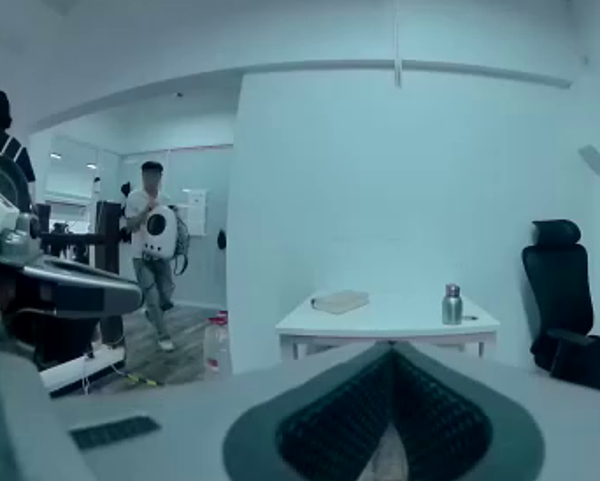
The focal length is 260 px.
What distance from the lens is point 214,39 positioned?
176.2cm

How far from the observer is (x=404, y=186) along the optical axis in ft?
4.675

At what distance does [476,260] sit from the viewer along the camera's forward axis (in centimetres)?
130.5

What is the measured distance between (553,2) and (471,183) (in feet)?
5.962

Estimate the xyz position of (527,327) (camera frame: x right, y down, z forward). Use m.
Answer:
(1.336, 0.594, 1.210)

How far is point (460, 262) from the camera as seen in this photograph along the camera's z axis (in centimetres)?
133.5

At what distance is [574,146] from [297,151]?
1880 millimetres

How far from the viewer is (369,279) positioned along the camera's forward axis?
1.495 m

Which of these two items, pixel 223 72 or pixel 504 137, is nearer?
pixel 504 137

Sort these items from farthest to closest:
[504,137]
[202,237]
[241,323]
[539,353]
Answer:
[202,237]
[241,323]
[504,137]
[539,353]

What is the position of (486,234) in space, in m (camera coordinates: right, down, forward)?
(1.066, -0.016, 1.281)

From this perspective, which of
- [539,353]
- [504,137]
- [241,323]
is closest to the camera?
[539,353]

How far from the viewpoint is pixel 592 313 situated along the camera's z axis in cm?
92.8

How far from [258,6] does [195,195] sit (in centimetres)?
287.7

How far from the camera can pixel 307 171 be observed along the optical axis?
159.4cm

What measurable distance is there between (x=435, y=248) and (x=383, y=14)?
1.632m

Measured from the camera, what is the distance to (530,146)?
1169 millimetres

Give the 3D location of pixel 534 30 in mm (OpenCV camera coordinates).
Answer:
(1542, -1526, 1040)

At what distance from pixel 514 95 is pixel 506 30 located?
524mm

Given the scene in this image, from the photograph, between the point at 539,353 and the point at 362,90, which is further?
the point at 362,90

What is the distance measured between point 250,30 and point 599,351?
3052 mm

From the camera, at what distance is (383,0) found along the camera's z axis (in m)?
1.388
